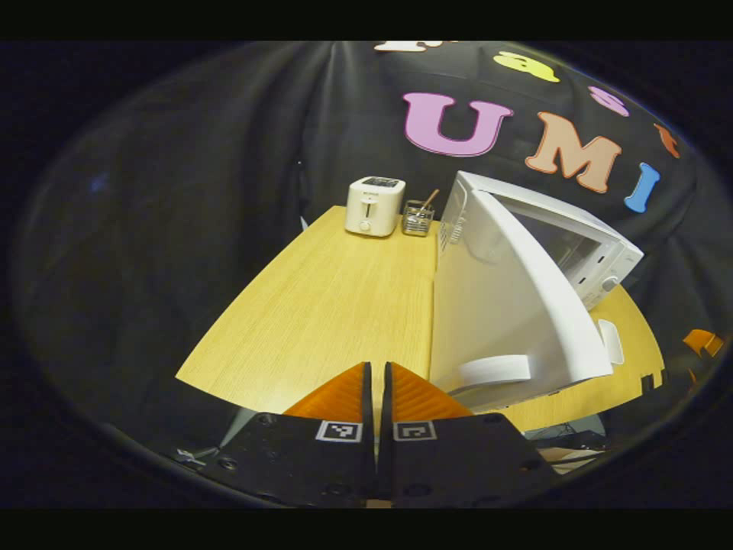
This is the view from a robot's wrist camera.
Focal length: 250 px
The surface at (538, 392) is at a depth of 9 cm.
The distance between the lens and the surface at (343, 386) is 11 cm.
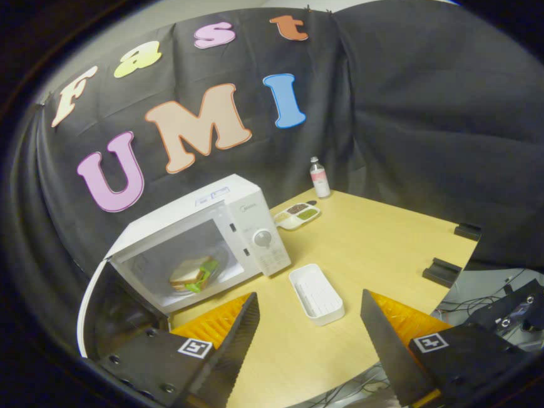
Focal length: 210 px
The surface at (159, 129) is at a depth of 62 cm.
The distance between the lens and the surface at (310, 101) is 81 cm.
